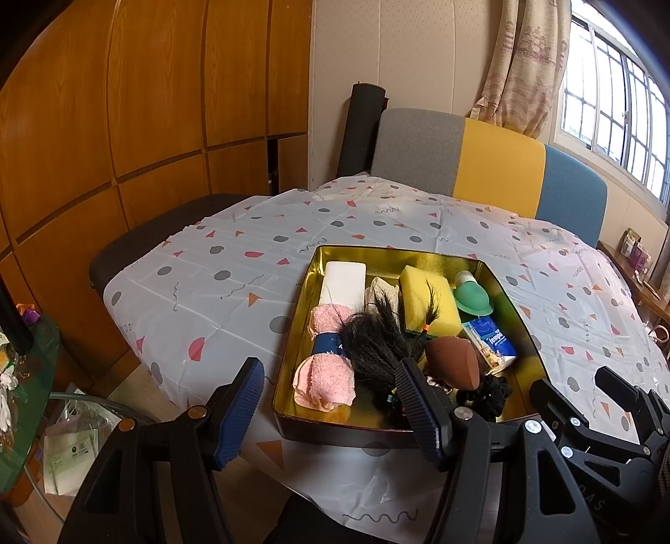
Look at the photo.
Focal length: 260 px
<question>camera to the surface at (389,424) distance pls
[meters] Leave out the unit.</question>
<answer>0.217</answer>
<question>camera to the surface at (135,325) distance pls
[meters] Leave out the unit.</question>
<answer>0.315</answer>
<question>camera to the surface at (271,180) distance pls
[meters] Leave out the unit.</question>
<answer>1.234</answer>
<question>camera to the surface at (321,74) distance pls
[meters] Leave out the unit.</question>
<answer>1.088</answer>
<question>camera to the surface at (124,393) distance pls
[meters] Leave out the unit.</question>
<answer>0.700</answer>
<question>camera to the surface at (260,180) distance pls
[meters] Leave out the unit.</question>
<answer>1.152</answer>
